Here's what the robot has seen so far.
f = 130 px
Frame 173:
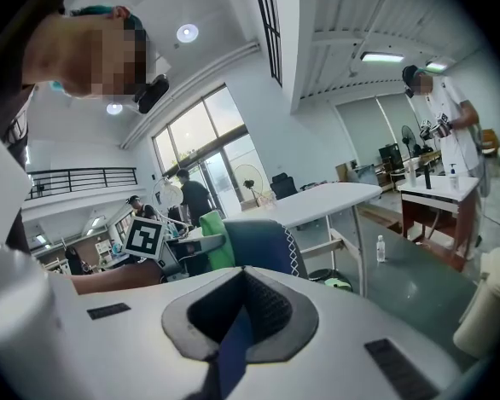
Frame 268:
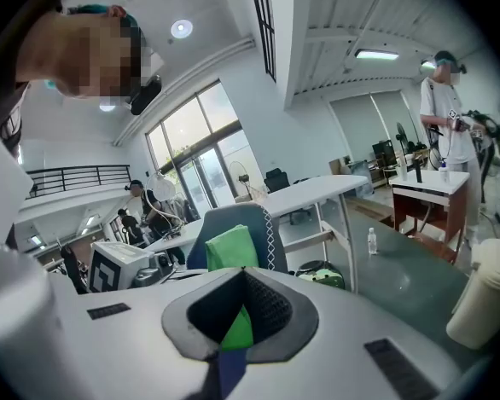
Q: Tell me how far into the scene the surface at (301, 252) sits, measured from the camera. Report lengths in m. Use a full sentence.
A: The surface at (301, 252) has a depth from the camera of 1.47 meters.
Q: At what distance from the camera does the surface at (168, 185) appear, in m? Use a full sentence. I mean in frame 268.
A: From the lens, the surface at (168, 185) is about 0.68 meters away.
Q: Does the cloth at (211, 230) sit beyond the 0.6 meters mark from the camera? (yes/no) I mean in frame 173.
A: No.
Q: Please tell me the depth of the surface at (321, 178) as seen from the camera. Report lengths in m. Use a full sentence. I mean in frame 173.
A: From the look of it, the surface at (321, 178) is 3.07 meters from the camera.
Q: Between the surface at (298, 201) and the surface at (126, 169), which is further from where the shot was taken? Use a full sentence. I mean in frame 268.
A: Between the surface at (126, 169) and the surface at (298, 201), the more distant from the lens is the surface at (126, 169).
